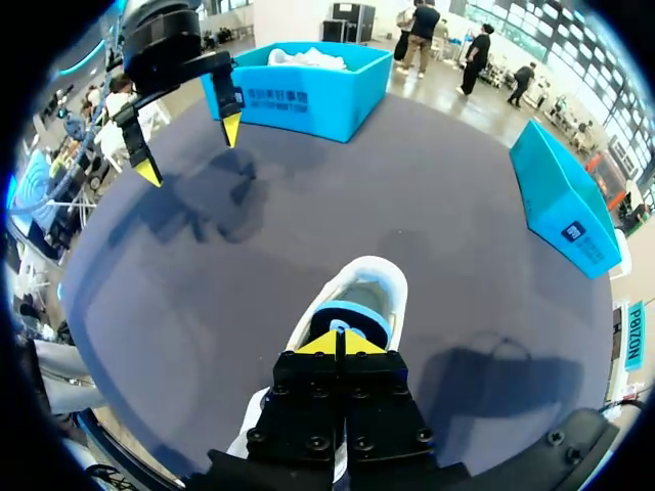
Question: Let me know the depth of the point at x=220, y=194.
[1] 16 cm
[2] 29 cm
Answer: 2

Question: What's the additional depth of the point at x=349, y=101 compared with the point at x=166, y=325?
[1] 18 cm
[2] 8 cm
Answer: 2

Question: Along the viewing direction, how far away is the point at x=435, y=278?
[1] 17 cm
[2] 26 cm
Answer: 2

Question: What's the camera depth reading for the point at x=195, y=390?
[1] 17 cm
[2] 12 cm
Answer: 1

